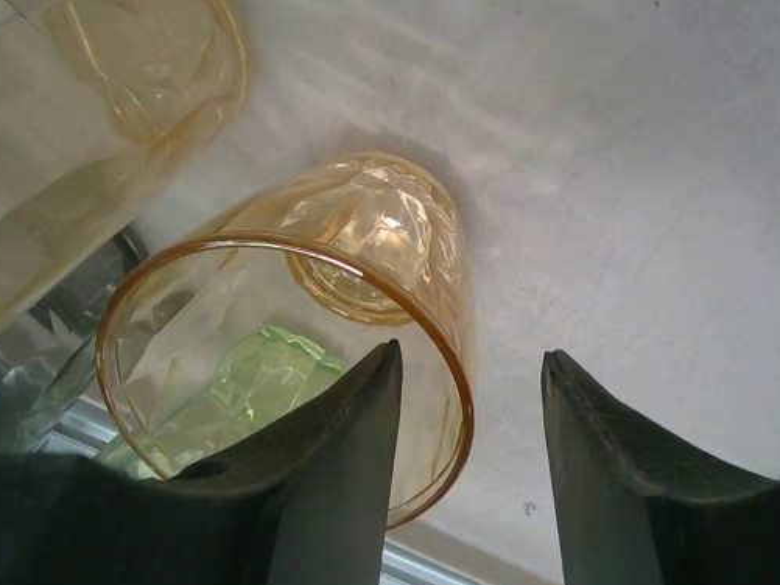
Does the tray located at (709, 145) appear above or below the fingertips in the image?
In the image, the tray located at (709, 145) is above the fingertips.

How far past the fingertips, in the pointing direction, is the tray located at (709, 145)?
I'd say 0.071 metres.

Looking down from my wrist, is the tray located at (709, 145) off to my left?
no

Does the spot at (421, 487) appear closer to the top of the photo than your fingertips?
No.

